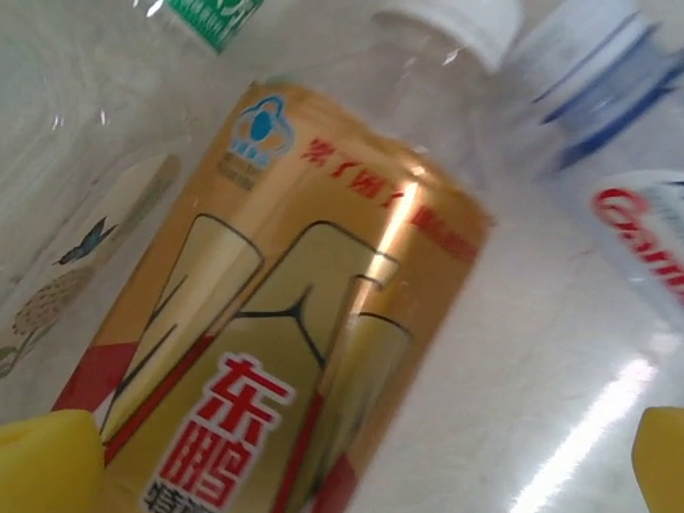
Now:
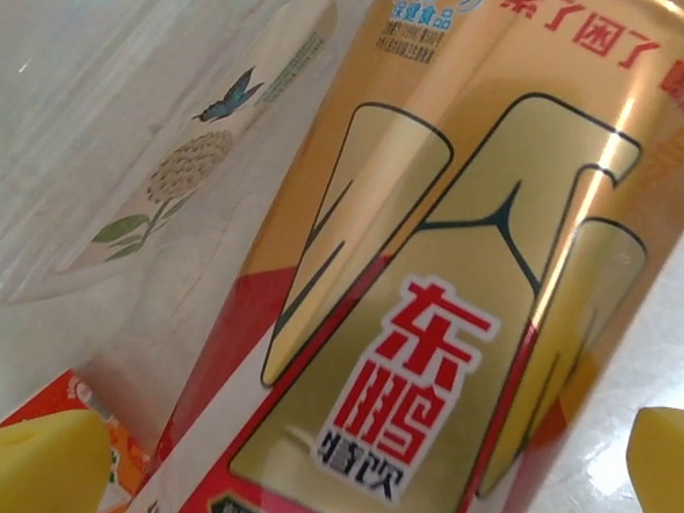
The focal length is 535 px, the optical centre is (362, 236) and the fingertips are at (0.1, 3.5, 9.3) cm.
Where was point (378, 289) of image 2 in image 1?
[201, 363]
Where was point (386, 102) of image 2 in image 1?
[217, 215]
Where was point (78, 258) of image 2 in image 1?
out of view
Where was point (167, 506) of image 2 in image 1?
out of view
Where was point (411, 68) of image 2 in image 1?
[237, 192]
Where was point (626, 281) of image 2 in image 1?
[394, 360]
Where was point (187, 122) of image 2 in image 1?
[48, 268]
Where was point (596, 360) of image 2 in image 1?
[377, 422]
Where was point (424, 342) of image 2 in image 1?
[236, 406]
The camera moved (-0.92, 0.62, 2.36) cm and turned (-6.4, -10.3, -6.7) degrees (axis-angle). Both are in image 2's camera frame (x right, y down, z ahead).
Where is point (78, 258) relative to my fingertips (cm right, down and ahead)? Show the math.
Same point in image 1: out of view, so can't triangulate
Estimated depth ≈ 11.0 cm
Right of the camera = (x − centre x) × depth / focal length = (78 − 362) × 11.0 / 535 = -5.8 cm
Down from the camera = (y − centre y) × depth / focal length = (258 − 236) × 11.0 / 535 = 0.5 cm
From the fingertips = (right, down, depth) − fingertips = (-5.8, 0.5, 11.0) − (0.1, 3.5, 9.3) = (-5.9, -3.0, 1.7) cm
Would closing now pinch that exact spot? no
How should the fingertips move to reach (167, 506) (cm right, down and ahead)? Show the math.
Same point in image 1: out of view, so can't triangulate
Estimated depth ≈ 8.7 cm
Right of the camera = (x − centre x) × depth / focal length = (167 − 362) × 8.7 / 535 = -3.2 cm
Down from the camera = (y − centre y) × depth / focal length = (506 − 236) × 8.7 / 535 = 4.4 cm
From the fingertips = (right, down, depth) − fingertips = (-3.2, 4.4, 8.7) − (0.1, 3.5, 9.3) = (-3.3, 0.9, -0.6) cm
Would closing now pinch that exact spot? maybe
